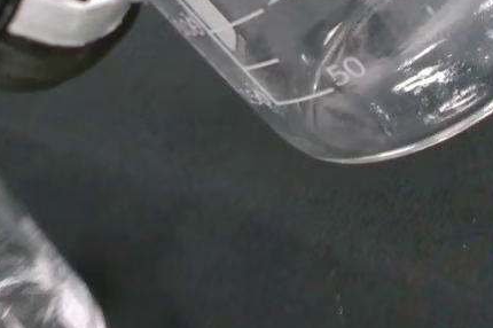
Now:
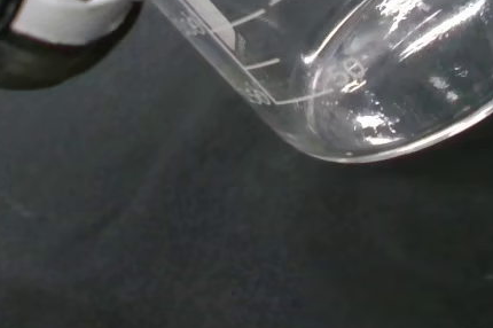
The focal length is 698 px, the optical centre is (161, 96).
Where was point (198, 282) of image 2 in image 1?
[305, 200]
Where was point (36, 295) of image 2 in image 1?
[181, 194]
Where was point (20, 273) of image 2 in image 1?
[163, 178]
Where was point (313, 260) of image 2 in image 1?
[381, 196]
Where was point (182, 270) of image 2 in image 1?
[292, 191]
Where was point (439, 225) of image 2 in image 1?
[458, 186]
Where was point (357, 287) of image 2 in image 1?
[409, 214]
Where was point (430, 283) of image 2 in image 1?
[452, 217]
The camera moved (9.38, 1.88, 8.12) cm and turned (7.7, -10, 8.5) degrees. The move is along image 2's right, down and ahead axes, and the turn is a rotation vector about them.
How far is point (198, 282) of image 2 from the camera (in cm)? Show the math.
Match in image 1: (305, 200)
Lens distortion: small
With the camera's turn undone = (305, 200) rotated by (-7.7, 10, -8.5) degrees = (467, 273)
Shift in x = 467 - 198 = 269 px
Pixels from centre = 467 - 161 = 306 px
Depth = (focal length * move right - pixels from centre * move ahead) / shift = (698 * 9.38 - 306 * 8.12) / 269 = (6547.24 - 2484.72) / 269 = 4062.52 / 269 = 15.1 cm
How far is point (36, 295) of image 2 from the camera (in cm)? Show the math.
Match in image 1: (181, 194)
Lens distortion: small
With the camera's turn undone = (181, 194) rotated by (-7.7, 10, -8.5) degrees = (329, 282)
Shift in x = 329 - 36 = 293 px
Pixels from centre = 329 - 161 = 168 px
Depth = (focal length * move right - pixels from centre * move ahead) / shift = (698 * 9.38 - 168 * 8.12) / 293 = (6547.24 - 1364.16) / 293 = 5183.08 / 293 = 17.7 cm
